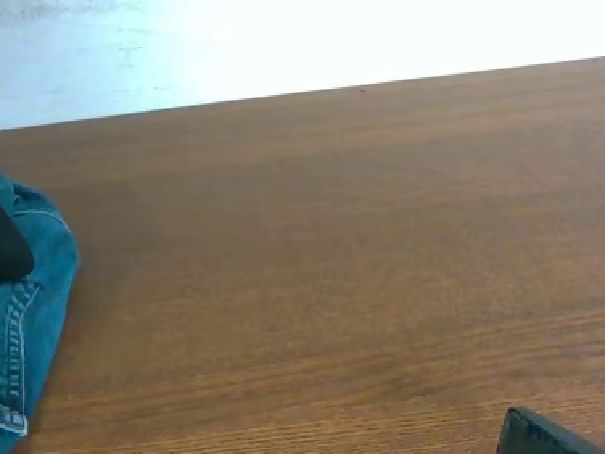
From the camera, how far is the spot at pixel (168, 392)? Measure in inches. Roughly 11.2 inches.
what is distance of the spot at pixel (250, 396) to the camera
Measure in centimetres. 28.2 centimetres or so.
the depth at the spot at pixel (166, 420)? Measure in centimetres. Close to 27.0 centimetres.
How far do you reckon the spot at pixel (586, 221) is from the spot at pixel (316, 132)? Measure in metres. Approximately 0.250 metres.
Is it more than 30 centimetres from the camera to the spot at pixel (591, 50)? Yes.
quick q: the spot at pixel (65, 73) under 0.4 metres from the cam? No.
